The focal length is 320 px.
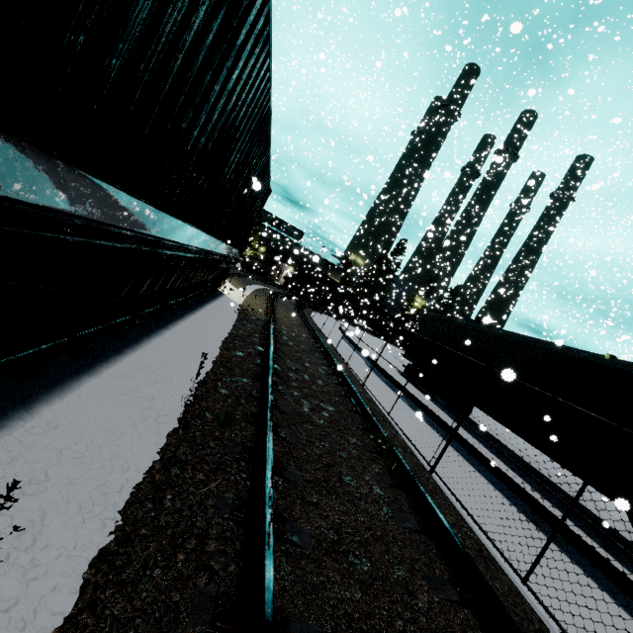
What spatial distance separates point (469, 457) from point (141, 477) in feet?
32.2

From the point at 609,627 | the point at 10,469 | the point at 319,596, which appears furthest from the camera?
the point at 609,627

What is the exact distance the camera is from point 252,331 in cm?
832

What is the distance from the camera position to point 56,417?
226 cm

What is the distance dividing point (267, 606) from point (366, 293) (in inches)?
2600

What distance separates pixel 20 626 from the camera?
1283 millimetres

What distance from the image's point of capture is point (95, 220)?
6.13 ft

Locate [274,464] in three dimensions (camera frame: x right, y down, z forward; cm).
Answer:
(-41, 143, 306)

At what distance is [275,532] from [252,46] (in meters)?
4.61

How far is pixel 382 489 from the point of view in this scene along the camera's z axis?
3854 millimetres

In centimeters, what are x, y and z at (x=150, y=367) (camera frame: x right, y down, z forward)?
(-194, 60, 370)

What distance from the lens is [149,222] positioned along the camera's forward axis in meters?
2.74

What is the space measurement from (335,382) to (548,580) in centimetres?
483

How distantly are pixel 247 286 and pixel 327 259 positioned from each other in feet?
127

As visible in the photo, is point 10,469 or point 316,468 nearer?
point 10,469

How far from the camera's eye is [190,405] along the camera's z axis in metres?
2.82

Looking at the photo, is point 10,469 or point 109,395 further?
point 109,395

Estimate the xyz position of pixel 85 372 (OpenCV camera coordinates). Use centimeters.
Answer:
(-213, 51, 292)

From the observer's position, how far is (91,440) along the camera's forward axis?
7.55ft

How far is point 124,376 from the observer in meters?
3.19

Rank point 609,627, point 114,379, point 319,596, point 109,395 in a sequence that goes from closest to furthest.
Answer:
point 319,596, point 109,395, point 114,379, point 609,627

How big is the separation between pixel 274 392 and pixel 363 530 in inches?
98.3

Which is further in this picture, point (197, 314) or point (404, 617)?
point (197, 314)
